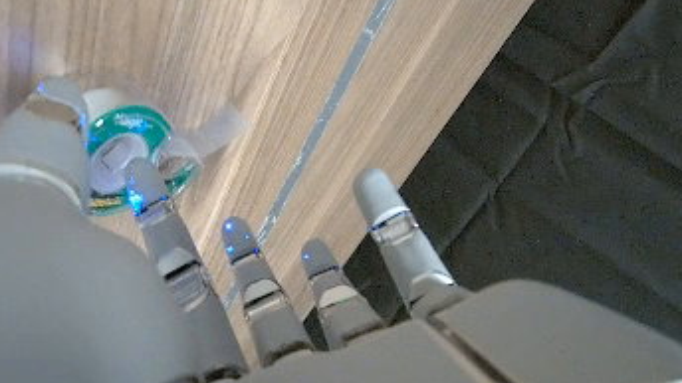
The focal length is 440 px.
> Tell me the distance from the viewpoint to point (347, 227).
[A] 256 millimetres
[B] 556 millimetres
[B]
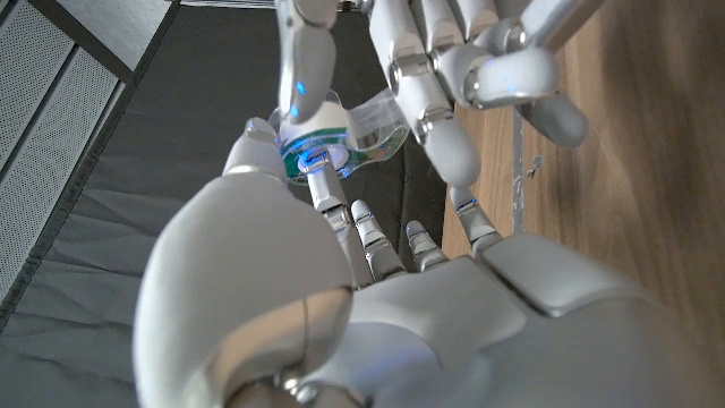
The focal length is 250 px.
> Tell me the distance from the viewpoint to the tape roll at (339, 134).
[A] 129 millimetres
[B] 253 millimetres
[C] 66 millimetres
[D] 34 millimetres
[A]
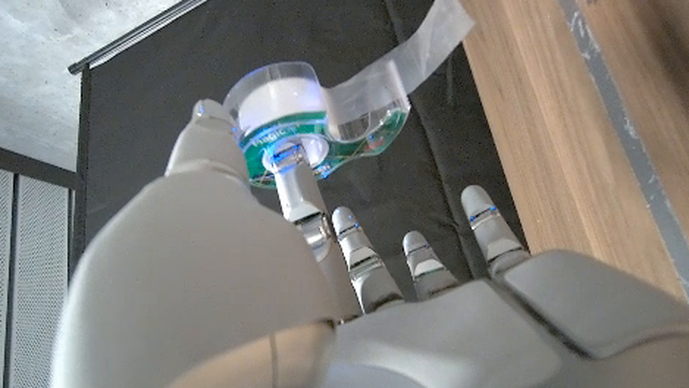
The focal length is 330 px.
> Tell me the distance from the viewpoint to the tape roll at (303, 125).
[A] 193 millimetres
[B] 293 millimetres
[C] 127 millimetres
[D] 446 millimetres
[C]
